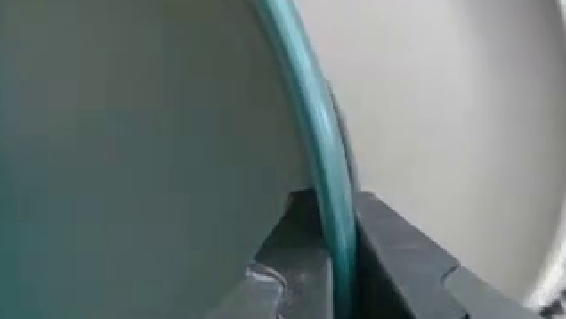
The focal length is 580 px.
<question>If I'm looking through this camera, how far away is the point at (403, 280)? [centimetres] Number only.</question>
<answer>7.2</answer>
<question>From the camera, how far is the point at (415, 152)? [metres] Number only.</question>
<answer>0.211</answer>
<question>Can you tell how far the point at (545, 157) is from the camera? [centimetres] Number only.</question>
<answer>19.8</answer>
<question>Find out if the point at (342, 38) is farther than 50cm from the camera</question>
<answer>No</answer>
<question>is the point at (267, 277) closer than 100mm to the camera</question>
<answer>Yes</answer>
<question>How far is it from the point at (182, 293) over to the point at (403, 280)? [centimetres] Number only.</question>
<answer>8.6</answer>
